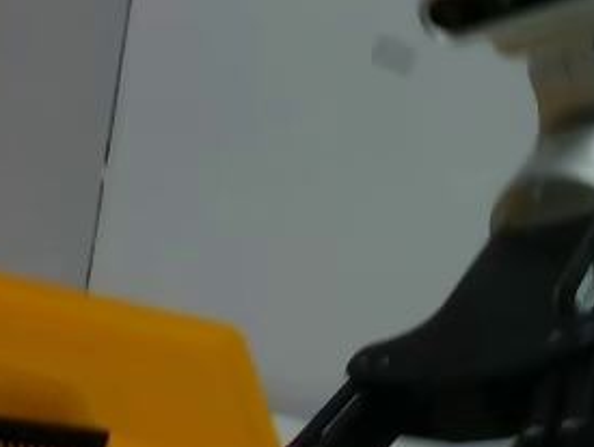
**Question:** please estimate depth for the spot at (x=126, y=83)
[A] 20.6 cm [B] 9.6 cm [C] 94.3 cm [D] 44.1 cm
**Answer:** C

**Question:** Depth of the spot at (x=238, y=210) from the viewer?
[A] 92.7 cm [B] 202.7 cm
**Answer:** A

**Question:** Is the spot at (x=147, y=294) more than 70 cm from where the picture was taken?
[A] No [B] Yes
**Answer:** B

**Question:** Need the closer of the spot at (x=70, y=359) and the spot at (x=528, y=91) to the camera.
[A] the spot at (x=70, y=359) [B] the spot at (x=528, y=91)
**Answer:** A

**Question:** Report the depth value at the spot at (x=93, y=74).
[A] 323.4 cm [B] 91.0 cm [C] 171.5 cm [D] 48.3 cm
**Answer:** B

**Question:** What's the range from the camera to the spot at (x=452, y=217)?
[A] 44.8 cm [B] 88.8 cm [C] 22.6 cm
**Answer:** B

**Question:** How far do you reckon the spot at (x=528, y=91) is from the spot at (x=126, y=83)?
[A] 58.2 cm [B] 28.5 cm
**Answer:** B

